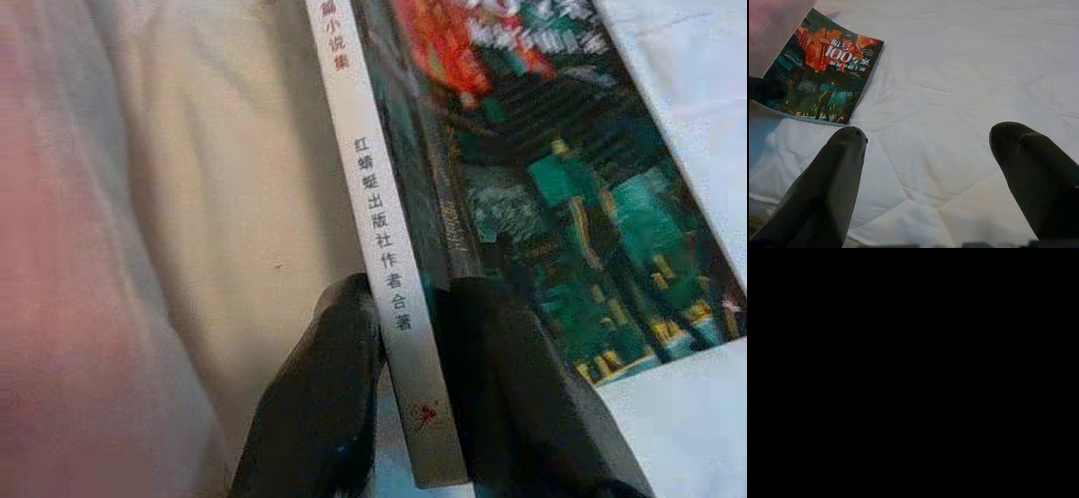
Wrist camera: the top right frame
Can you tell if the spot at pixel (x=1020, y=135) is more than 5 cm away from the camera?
Yes.
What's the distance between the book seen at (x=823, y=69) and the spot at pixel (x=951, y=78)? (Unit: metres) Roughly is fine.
It comes to 0.21 m.
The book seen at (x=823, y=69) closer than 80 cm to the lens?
Yes.
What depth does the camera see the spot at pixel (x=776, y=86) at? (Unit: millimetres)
Roughly 308 mm.
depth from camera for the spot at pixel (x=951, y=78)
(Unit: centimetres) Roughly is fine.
It's 30 cm away.
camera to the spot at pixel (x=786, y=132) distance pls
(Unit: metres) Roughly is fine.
I'd say 0.29 m.
